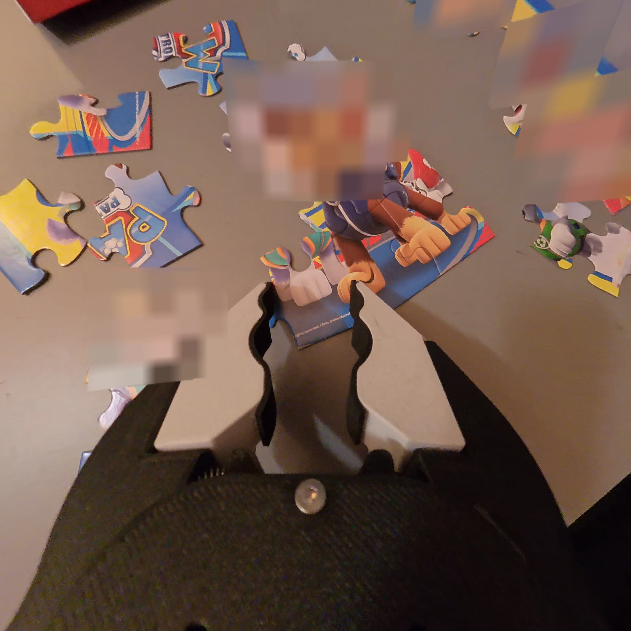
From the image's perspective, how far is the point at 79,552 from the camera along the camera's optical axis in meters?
0.046

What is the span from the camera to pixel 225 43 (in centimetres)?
18.4

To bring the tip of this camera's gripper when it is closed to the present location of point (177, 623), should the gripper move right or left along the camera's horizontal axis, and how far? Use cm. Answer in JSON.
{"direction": "left", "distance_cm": 1.9}

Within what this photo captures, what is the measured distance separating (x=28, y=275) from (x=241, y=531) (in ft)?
0.619

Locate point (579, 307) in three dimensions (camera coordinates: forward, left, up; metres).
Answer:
(0.156, -0.156, 0.005)

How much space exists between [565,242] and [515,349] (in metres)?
0.078

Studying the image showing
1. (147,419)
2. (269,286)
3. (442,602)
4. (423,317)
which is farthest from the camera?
(423,317)

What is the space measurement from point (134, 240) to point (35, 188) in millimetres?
71

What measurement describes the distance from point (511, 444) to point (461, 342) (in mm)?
95

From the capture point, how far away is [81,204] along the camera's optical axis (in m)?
0.158

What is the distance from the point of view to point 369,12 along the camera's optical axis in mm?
194

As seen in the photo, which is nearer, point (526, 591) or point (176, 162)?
point (526, 591)

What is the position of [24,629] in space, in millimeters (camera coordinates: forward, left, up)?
(39, 43, -46)

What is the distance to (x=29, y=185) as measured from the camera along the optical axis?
0.521ft

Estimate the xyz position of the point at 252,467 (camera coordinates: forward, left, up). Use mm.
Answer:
(58, 14, -33)

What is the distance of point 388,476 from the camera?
53 millimetres

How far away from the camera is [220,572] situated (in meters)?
0.041

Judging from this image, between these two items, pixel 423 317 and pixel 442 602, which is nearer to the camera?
pixel 442 602

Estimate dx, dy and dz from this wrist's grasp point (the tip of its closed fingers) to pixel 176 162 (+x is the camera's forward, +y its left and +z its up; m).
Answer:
(0.014, 0.087, 0.082)

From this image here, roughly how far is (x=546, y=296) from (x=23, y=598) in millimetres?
308

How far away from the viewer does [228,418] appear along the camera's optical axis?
0.068 meters

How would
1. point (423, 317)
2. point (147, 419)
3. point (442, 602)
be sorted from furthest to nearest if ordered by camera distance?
point (423, 317)
point (147, 419)
point (442, 602)

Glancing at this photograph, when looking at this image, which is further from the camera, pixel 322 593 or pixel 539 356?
pixel 539 356

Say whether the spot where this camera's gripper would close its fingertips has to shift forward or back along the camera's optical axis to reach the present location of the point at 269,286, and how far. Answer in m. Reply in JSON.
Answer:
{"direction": "back", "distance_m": 0.022}

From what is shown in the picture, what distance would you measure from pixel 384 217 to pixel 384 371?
11.5 cm

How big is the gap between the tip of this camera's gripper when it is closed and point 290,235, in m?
0.037

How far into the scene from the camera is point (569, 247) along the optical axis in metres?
0.163
